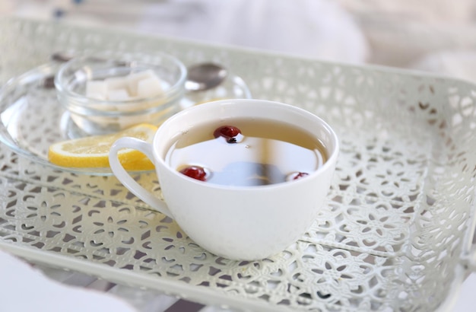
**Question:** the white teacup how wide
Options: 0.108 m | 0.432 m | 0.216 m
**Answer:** 0.108 m

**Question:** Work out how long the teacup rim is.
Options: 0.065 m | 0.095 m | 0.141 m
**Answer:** 0.095 m

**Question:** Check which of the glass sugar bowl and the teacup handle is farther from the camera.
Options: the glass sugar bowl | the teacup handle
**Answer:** the glass sugar bowl

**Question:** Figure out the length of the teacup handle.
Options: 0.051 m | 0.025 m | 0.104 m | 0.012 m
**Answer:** 0.051 m

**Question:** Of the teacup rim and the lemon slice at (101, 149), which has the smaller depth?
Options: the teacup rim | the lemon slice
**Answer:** the teacup rim

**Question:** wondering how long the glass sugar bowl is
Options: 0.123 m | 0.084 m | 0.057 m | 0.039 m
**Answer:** 0.084 m

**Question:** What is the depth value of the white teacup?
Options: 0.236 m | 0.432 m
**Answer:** 0.432 m

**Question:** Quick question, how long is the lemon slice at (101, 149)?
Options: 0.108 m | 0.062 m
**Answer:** 0.062 m

